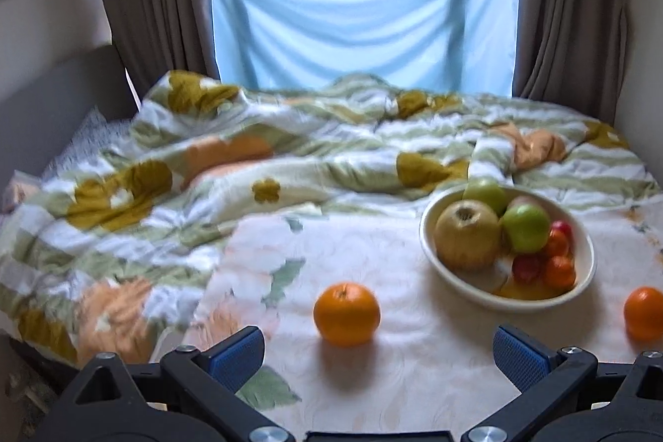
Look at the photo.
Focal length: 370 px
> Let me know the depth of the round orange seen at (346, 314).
Roughly 30.1 centimeters.
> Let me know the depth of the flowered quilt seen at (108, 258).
Roughly 67.1 centimeters.
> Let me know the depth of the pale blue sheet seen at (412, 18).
Roughly 131.7 centimeters.
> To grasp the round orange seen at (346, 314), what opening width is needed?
Roughly 5.6 centimeters.
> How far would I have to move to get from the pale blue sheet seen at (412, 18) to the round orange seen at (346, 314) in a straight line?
Roughly 142.8 centimeters.
